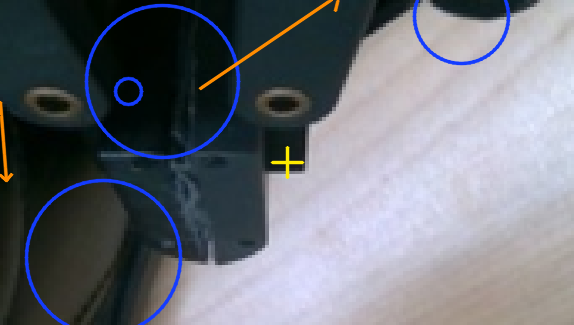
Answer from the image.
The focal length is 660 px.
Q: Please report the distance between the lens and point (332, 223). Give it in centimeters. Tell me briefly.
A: The camera is 15.4 cm from point (332, 223).
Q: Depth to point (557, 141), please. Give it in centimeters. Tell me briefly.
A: Somewhere near 13.6 cm.
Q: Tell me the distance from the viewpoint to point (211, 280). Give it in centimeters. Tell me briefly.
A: The camera is 16.7 cm from point (211, 280).
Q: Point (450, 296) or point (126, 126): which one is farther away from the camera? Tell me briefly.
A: Point (450, 296), I'd say.
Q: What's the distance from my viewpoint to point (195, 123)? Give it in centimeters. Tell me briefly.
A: Its depth is about 8.2 cm.
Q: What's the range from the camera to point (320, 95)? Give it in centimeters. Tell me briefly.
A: It's roughly 7.5 cm from the lens.
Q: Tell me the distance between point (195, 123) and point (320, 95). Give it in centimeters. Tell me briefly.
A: Just about 1.7 cm.
